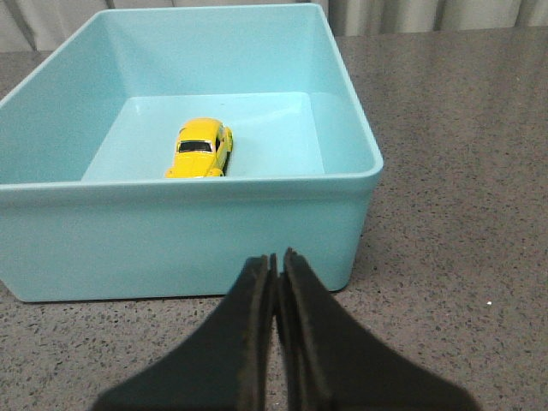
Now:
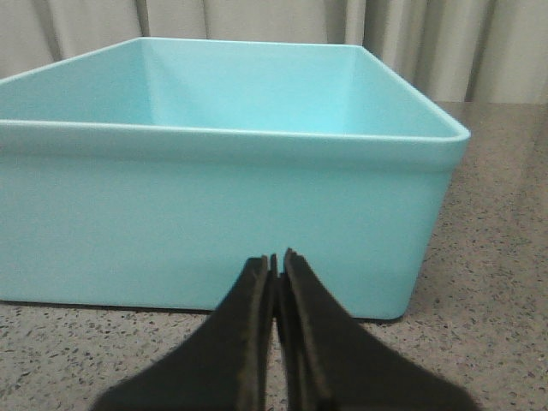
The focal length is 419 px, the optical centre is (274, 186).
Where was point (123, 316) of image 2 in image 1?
[126, 306]
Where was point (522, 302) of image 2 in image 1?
[443, 264]
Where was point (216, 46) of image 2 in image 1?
[177, 14]
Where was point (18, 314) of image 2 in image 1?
[43, 312]
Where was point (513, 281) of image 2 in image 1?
[439, 243]
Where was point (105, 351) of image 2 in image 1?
[117, 338]
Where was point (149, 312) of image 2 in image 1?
[146, 301]
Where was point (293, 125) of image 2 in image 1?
[261, 84]
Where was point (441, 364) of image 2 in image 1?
[371, 325]
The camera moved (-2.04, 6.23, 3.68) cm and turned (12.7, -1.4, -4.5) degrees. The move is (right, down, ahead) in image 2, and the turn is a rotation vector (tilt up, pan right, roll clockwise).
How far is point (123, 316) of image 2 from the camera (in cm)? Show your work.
In image 1: (126, 306)
Lens distortion: small
With the camera's turn undone = (126, 306) rotated by (-12.7, 1.4, 4.5) degrees = (111, 400)
Disparity in y = 400 − 316 = 84 px
Pixels from centre = 400 − 186 = 214 px
Depth = (focal length × move down − pixels from centre × move ahead) ÷ disparity = (419 × 6.23 − 214 × 3.68) ÷ 84 = (2610.37 − 787.52) ÷ 84 = 1822.85 ÷ 84 = 21.7 cm
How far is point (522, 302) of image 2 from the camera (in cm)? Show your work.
In image 1: (443, 264)
Lens distortion: small
With the camera's turn undone = (443, 264) rotated by (-12.7, 1.4, 4.5) degrees = (457, 382)
Disparity in y = 382 − 302 = 80 px
Pixels from centre = 382 − 186 = 196 px
Depth = (focal length × move down − pixels from centre × move ahead) ÷ disparity = (419 × 6.23 − 196 × 3.68) ÷ 80 = (2610.37 − 721.28) ÷ 80 = 1889.09 ÷ 80 = 23.6 cm
